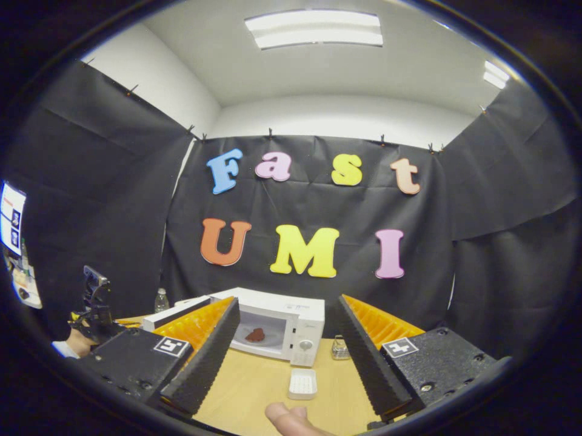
(1) Estimate the distance from the camera to point (341,190).
A: 78.2 cm B: 112.1 cm
Solution: B
(2) Can you tell if point (356,252) is more than 200 cm away from the camera?
A: No B: Yes
Solution: A
(3) What distance separates the microwave near (280,326) from the camera?
A: 32.6 cm B: 70.5 cm C: 152.4 cm D: 329.1 cm
Solution: B
(4) What distance is the food near (256,335) from the camera at?
A: 139.9 cm B: 64.1 cm C: 29.3 cm
Solution: B
(5) Looking at this photo, is point (314,136) farther from the camera than point (368,218)?
A: Yes B: No
Solution: A
(6) How far is point (291,323) from me, looking through this camera?
A: 24.5 cm B: 255.4 cm C: 53.6 cm D: 117.0 cm
Solution: C
(7) Between the microwave near (280,326) and the food near (256,335), what's the distance?
A: 11.9 cm B: 8.3 cm
Solution: A
(8) How far off is point (302,186) from whoever took this picture?
A: 32.8 cm B: 116.5 cm C: 219.5 cm D: 61.8 cm
Solution: B
